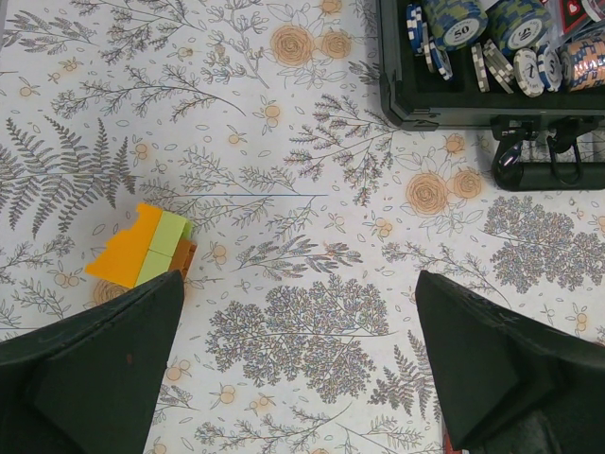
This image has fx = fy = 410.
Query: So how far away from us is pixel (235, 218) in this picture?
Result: 14 inches
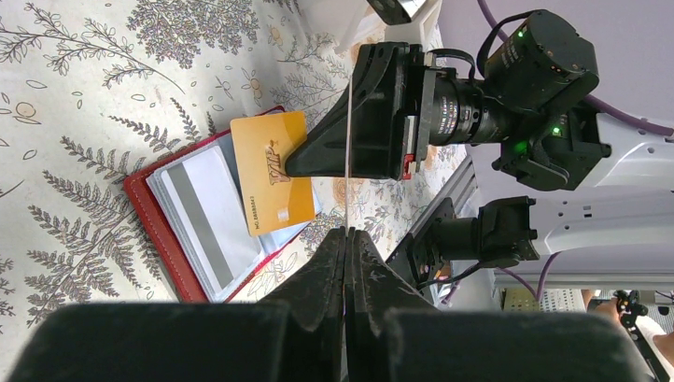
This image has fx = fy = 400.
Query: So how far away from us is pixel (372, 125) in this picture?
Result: 12 inches
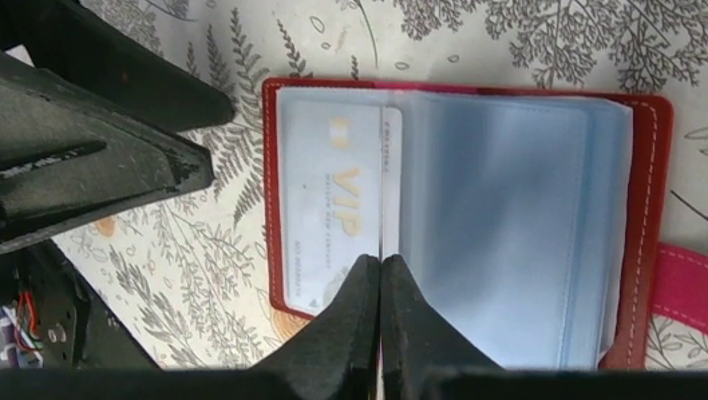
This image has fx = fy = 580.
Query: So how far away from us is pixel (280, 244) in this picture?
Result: 10 inches
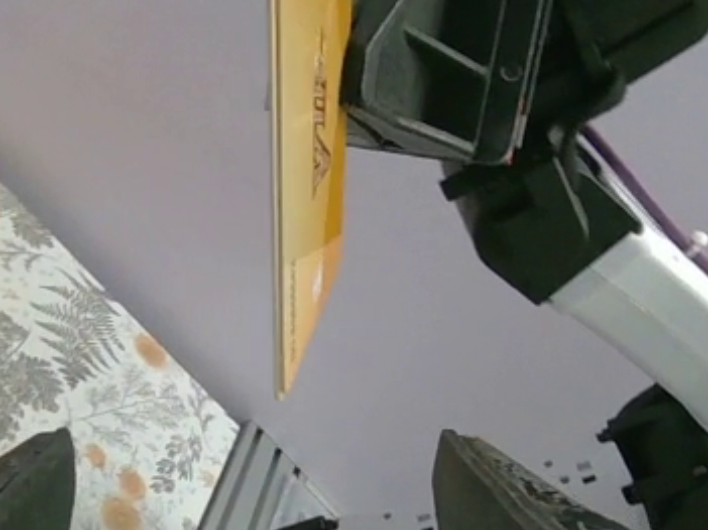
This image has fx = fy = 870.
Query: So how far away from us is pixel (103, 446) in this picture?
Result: 27 inches
